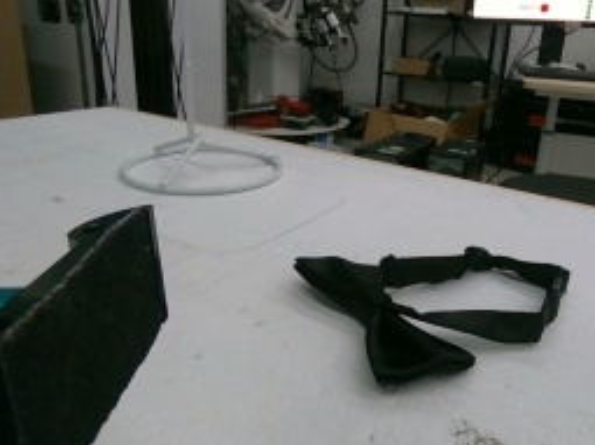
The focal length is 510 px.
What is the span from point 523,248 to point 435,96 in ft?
10.295

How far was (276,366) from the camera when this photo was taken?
0.209m

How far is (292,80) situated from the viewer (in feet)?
10.491

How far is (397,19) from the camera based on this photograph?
325.7 centimetres

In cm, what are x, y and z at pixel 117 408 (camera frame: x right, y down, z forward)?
(-6.3, 6.6, 18.8)

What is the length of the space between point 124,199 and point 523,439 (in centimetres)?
31.2

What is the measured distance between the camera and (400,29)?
3271 mm

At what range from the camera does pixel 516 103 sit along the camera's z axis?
2.595 m

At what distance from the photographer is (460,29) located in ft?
9.963

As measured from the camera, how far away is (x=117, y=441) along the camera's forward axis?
0.174 m

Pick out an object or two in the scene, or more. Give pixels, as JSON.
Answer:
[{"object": "black bow tie", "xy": [423, 306]}]

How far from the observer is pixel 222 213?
1.196 ft

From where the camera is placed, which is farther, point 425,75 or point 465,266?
point 425,75

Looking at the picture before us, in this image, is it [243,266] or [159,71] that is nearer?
[243,266]

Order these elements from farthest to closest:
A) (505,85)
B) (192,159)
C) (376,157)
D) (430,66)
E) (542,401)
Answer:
(430,66) → (505,85) → (376,157) → (192,159) → (542,401)

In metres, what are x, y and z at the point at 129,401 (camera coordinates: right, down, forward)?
(-0.060, 0.065, 0.191)

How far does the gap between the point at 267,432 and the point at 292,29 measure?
2.954 metres

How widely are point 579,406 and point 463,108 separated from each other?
2.779 metres
